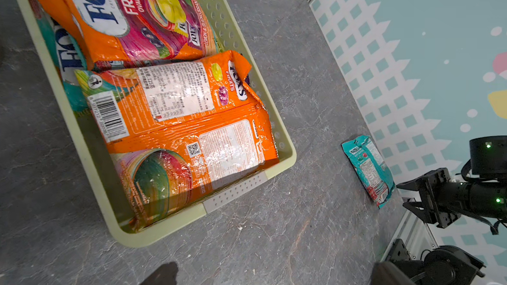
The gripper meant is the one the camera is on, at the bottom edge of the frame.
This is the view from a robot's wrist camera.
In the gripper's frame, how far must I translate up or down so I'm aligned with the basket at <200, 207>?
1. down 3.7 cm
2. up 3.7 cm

1. down 3.7 cm

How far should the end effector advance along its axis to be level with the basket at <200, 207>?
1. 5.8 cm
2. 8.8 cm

2. 8.8 cm

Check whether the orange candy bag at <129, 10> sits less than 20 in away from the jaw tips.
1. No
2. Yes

2. Yes

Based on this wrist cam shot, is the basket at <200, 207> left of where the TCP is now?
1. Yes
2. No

1. Yes

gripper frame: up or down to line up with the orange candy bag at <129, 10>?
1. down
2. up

2. up

